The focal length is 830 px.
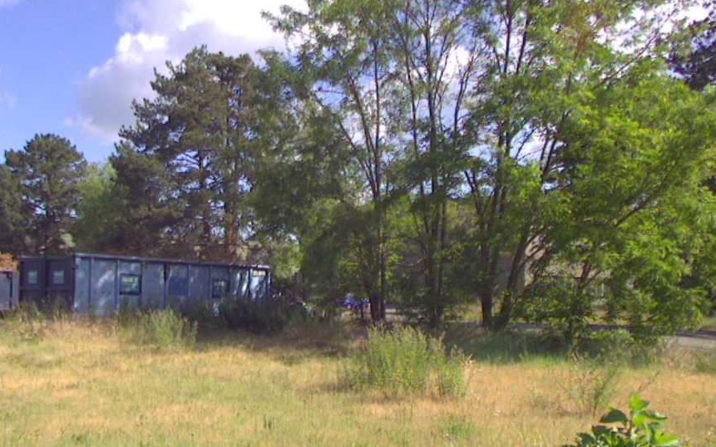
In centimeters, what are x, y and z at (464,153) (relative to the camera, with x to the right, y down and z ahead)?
(212, -136, 1775)

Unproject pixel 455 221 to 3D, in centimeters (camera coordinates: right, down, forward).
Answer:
(260, -2, 2349)

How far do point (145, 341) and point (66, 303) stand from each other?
91.4 inches

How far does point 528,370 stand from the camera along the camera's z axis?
1433 cm

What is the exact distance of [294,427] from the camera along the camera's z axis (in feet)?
26.4

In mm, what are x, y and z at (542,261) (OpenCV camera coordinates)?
(3899, 822, 18678)

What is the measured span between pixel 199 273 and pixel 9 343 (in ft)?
23.3

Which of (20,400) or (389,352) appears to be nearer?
(20,400)

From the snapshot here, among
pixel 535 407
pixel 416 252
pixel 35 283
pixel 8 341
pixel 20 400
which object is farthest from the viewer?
pixel 416 252

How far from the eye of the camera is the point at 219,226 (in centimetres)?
5645

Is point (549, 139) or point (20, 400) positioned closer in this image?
point (20, 400)

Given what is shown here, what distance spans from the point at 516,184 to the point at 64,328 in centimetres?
897

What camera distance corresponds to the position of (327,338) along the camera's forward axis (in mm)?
16525

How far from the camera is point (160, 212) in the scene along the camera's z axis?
53686 millimetres

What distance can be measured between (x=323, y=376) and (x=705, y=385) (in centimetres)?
603

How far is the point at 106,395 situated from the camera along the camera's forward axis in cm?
978

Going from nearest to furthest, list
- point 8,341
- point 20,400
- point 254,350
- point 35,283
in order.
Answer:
point 20,400, point 8,341, point 254,350, point 35,283

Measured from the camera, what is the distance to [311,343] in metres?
16.5

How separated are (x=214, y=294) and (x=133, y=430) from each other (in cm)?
1376

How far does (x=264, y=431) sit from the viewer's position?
7845 millimetres

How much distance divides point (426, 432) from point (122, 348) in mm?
8604

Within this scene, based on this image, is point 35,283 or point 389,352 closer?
point 389,352

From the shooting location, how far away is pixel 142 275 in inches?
766
